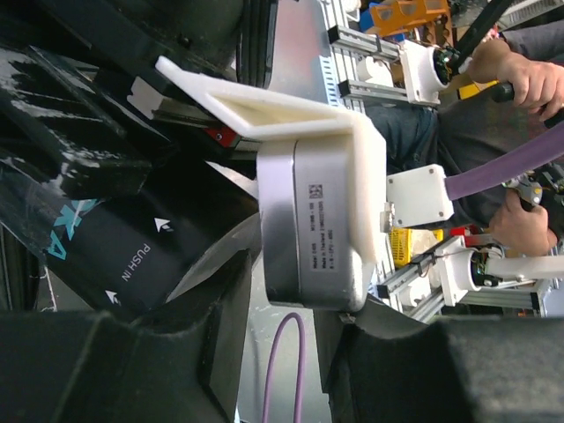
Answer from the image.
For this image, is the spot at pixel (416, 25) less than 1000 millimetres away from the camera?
No
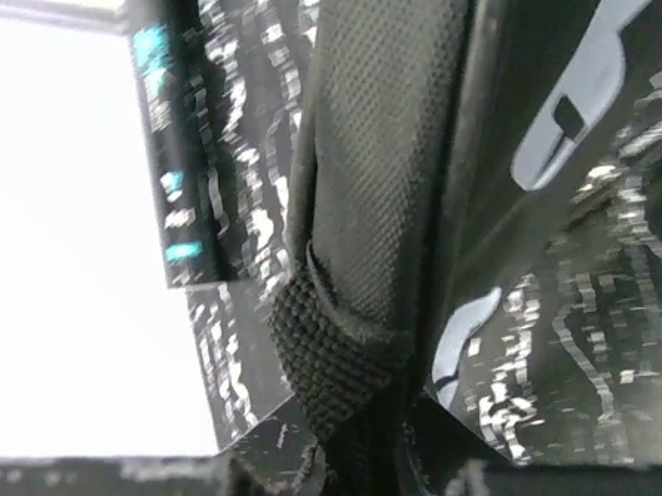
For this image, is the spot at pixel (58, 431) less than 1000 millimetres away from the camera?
Yes
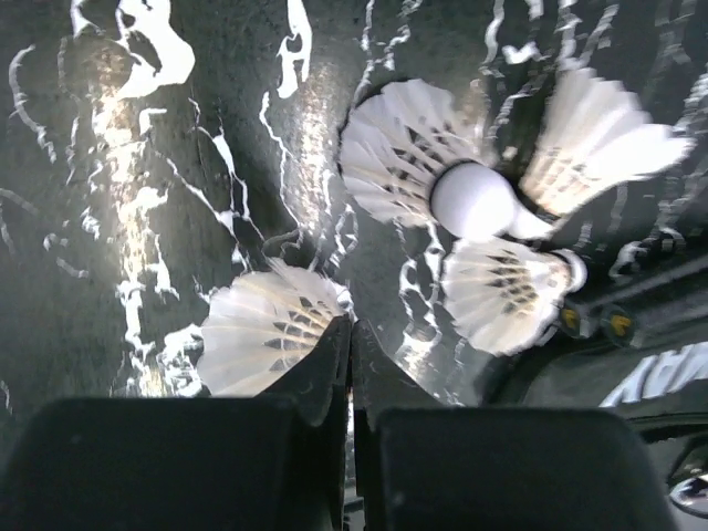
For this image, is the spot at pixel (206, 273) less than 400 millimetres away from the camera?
Yes
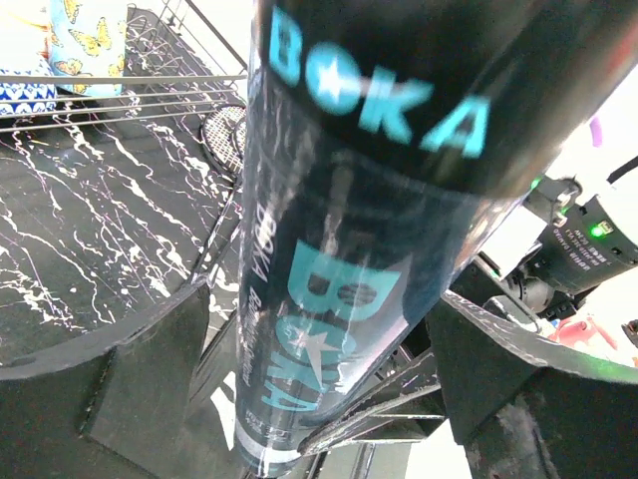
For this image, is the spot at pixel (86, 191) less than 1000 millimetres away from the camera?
Yes
